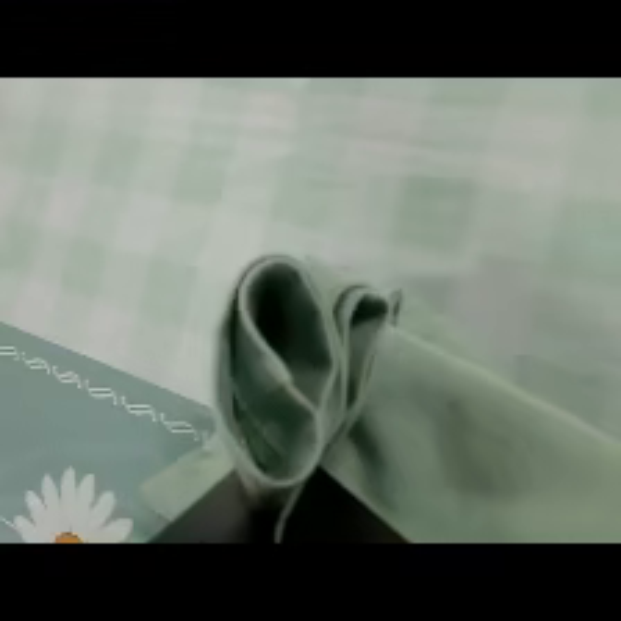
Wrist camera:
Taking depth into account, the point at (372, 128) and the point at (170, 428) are 8.2 inches apart.
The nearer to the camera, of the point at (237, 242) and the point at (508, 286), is the point at (508, 286).
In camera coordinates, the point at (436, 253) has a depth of 12.4 inches.
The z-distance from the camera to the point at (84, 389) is 16.9 inches.
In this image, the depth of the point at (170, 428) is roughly 15.1 inches.
